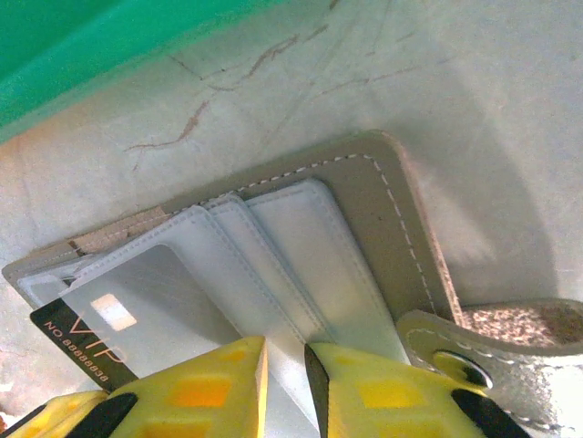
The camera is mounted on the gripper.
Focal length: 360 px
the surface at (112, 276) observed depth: 0.089 metres
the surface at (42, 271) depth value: 0.124 metres
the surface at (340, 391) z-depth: 0.064 metres
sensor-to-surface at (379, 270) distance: 0.071 metres
